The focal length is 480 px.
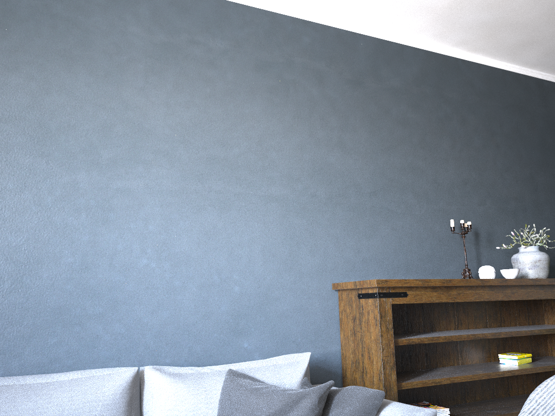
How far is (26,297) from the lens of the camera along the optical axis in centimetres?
228

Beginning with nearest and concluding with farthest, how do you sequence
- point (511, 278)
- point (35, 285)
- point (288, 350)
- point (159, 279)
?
point (35, 285), point (159, 279), point (288, 350), point (511, 278)

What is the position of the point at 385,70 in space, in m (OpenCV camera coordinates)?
(0.78, -1.05, 3.49)

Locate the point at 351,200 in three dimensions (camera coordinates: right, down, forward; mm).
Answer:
(486, -99, 3158)

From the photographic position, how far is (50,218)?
2.38 meters

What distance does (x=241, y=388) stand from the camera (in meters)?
2.12

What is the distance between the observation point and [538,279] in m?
3.09

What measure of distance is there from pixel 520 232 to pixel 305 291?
1693 millimetres

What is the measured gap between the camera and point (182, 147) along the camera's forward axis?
8.96 feet

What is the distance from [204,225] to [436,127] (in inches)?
77.5

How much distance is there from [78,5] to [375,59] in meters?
1.98

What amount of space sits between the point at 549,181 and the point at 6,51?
404 centimetres

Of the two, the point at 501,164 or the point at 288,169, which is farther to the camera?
the point at 501,164

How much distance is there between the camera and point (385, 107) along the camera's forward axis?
342 cm

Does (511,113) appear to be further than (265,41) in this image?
Yes

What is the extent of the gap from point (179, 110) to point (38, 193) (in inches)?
34.6

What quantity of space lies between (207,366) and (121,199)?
1.00 meters

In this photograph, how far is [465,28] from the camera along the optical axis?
351 centimetres

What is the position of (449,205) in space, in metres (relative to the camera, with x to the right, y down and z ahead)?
(1.25, -0.08, 3.51)

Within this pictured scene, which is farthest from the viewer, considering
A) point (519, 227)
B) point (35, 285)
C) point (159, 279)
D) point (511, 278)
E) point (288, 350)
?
point (519, 227)

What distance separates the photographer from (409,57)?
3610 mm

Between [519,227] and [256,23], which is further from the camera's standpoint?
[519,227]

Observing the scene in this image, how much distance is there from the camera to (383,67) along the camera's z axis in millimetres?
3483
